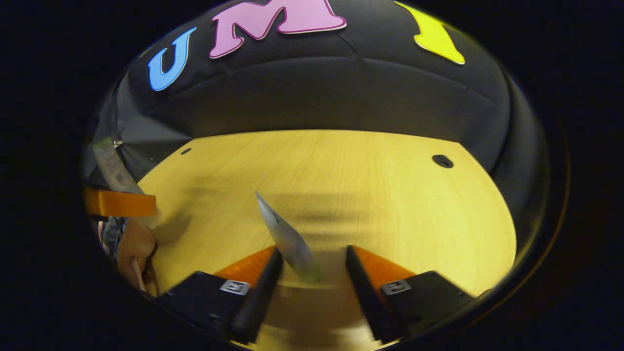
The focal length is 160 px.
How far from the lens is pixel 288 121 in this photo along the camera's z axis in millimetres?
418

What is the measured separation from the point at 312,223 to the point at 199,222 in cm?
19.4

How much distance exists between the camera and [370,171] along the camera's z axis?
25.8 centimetres

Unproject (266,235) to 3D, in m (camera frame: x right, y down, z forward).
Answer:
(-0.059, 0.080, 0.182)

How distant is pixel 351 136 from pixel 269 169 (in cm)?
22.4

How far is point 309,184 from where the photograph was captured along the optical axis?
250 millimetres

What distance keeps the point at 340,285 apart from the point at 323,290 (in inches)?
0.67

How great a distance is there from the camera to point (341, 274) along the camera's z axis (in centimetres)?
12.8

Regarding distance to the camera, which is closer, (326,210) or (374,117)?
(326,210)

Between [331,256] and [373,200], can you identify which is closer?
[331,256]

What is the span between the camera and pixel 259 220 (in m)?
0.202

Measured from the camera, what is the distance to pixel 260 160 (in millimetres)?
333

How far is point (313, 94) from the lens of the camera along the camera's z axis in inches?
12.89

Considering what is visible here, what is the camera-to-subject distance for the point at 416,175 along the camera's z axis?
0.233 metres

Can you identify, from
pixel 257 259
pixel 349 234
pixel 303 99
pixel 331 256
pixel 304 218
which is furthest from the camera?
pixel 303 99

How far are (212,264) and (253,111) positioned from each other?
44.3 centimetres

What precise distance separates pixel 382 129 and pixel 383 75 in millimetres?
173

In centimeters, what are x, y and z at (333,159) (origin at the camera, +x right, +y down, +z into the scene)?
(4.0, -4.5, 29.9)

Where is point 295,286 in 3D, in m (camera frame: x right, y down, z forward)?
(-0.017, 0.121, 0.120)

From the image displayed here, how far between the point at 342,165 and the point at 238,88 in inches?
14.73

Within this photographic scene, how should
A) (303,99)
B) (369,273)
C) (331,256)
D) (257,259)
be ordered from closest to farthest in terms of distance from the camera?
1. (369,273)
2. (257,259)
3. (331,256)
4. (303,99)

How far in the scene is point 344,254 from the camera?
14.8cm

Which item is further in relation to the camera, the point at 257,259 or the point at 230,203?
the point at 230,203
